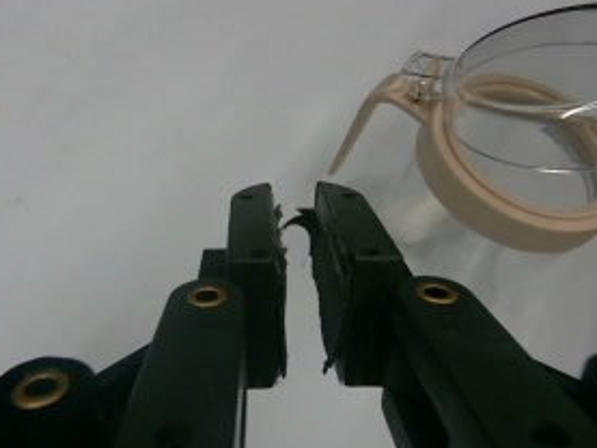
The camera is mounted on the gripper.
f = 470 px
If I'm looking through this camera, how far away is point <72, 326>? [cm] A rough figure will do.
21

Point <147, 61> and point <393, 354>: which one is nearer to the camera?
point <393, 354>

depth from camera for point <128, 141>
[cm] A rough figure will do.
27

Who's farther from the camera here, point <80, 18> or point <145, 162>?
point <80, 18>

